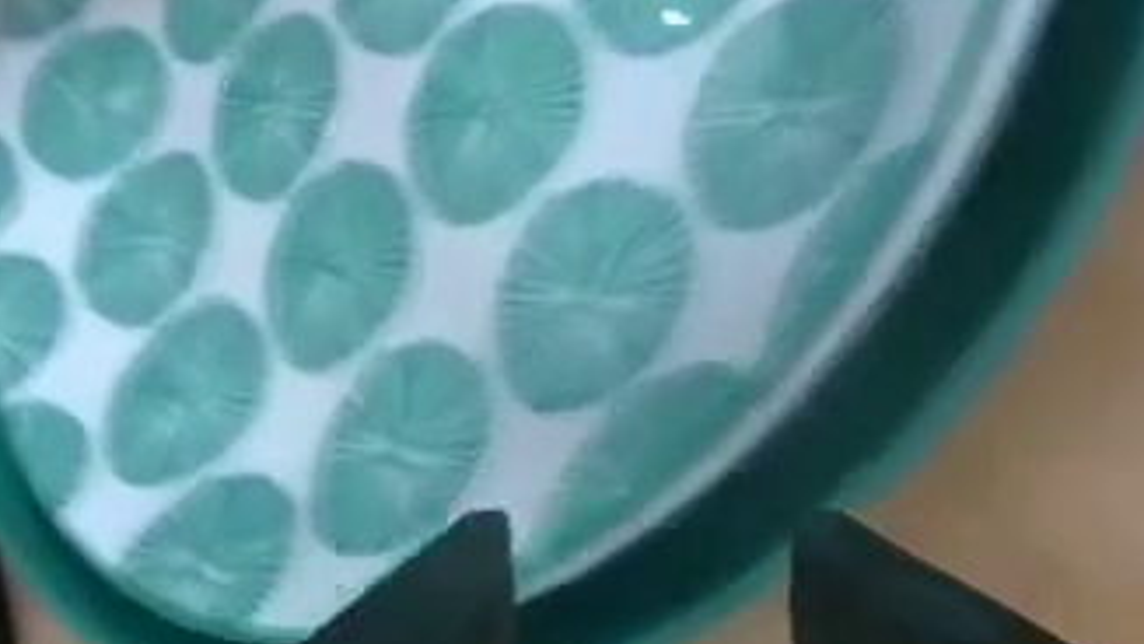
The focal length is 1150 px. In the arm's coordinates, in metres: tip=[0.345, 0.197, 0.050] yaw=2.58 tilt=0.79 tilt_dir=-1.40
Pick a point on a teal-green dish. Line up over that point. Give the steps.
Teal-green dish: at (599, 624)
Where the gripper would land: (915, 578)
Offset right in the image ≈ -0.027 m
Offset up in the image ≈ -0.006 m
Image right, in the arm's axes = (cos(yaw), sin(yaw)) = (cos(2.58), sin(2.58)) = (-0.846, 0.533)
Image up, in the arm's axes = (-sin(yaw), cos(yaw)) = (-0.533, -0.846)
Move = offset right × image right + offset up × image up = -0.027 × (-0.846, 0.533) + (-0.006) × (-0.533, -0.846) = (0.026, -0.009) m
Goal = tip + move = (0.345, 0.197) + (0.026, -0.009) = (0.371, 0.188) m
Distance to move = √(0.026² + (-0.009)²) = 0.028 m
Already lined up (within 0.02 m)? 0.028 ≥ 0.02, so no
